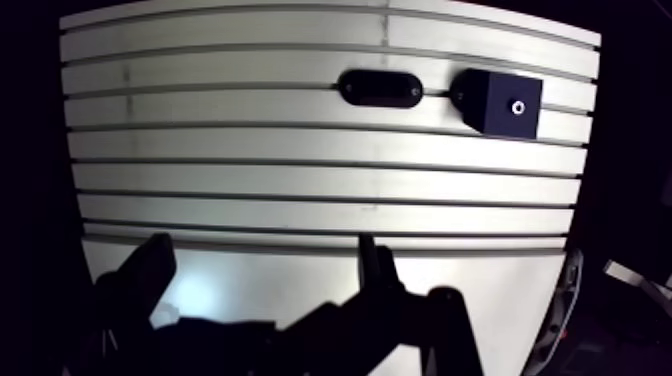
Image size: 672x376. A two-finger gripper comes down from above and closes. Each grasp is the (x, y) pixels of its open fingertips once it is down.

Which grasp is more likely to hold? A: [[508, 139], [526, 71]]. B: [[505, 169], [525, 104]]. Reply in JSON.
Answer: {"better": "A", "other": "finger_hits_object"}

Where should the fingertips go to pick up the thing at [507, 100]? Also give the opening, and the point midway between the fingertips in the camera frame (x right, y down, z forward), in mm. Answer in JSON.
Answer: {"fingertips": [[494, 138], [502, 66]], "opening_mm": 90, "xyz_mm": [201, -115, 421]}

